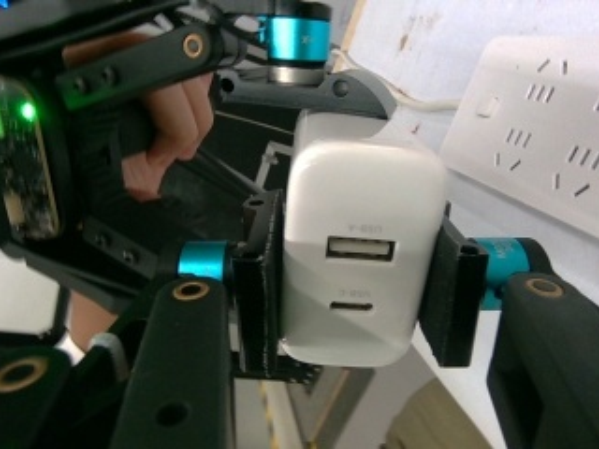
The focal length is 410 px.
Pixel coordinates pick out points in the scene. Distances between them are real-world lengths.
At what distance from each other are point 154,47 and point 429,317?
0.095 meters

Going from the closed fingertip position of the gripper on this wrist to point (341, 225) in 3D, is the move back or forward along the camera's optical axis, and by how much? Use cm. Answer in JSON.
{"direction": "back", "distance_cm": 2.7}

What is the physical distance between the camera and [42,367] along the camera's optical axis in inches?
2.23

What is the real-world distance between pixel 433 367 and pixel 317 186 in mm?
244

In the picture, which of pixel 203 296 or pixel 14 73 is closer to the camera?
pixel 203 296

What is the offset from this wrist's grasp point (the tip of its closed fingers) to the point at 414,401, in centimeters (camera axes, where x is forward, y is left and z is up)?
(32.7, -11.6, -18.6)

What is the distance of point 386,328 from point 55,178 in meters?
0.105

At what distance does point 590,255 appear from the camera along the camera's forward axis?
20.3 centimetres

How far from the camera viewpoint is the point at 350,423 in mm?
1342

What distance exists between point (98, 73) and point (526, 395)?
0.124m

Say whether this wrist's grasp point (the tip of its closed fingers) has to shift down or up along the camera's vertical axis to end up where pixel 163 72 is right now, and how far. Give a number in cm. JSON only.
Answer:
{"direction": "up", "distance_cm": 4.6}

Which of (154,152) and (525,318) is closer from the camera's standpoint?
(525,318)

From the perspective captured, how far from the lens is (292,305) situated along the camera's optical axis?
0.305 ft

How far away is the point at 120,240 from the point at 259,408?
79.35 inches

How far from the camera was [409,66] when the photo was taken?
39.1 centimetres

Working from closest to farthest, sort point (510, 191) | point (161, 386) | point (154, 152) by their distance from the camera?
point (161, 386) → point (154, 152) → point (510, 191)

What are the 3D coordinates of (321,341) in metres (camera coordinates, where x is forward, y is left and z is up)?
(0.096, -0.005, -0.028)

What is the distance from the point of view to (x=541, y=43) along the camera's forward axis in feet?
0.718

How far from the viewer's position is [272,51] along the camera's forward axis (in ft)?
0.331

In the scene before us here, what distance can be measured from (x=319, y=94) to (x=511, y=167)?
16.8cm

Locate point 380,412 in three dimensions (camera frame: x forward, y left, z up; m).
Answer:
(1.202, -0.242, -0.558)

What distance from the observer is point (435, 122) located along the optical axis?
1.092 ft

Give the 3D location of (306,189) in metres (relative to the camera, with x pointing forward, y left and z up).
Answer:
(0.083, -0.001, 0.007)

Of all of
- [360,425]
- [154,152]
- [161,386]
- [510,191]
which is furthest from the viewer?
[360,425]

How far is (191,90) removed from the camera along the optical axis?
17.5 cm

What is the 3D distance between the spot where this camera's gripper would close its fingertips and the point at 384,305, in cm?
2.5
